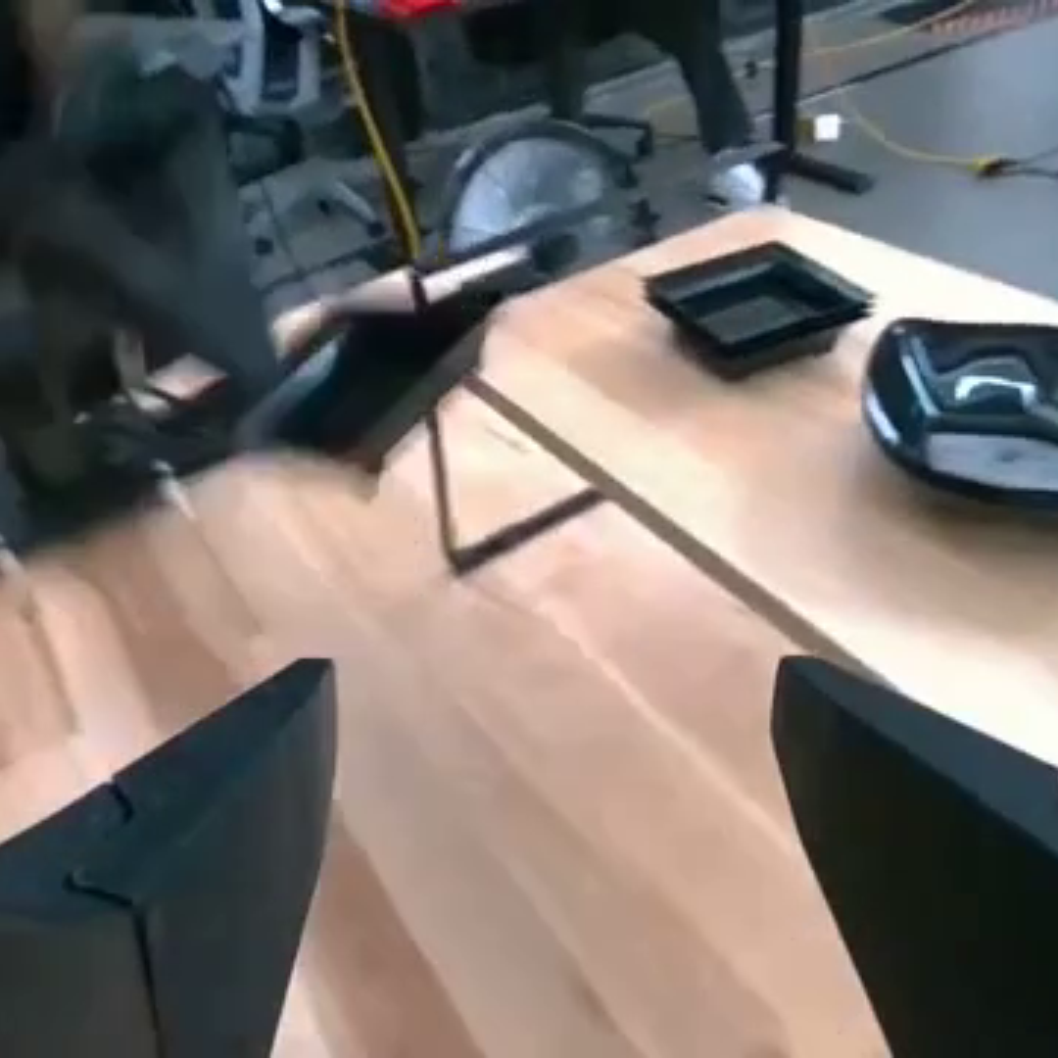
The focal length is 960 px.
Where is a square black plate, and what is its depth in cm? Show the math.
Location: (759, 307)
Endpoints: (682, 331), (845, 281)
Size in pixels = √((845 − 682)² + (331 − 281)²) = 170 px
Actual size ≈ 6.2 cm
Distance from the camera = focal length × actual size ÷ size in pixels = 960 × 6.2 ÷ 170 = 35.0 cm
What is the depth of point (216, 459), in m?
0.63
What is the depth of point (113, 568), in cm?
55.8
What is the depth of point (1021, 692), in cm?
22.8
